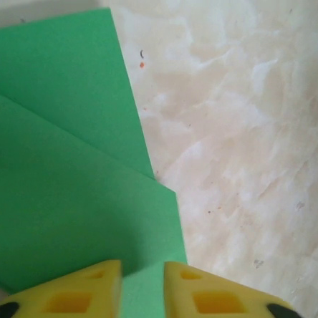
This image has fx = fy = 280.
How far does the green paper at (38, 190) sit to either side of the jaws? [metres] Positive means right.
-0.027

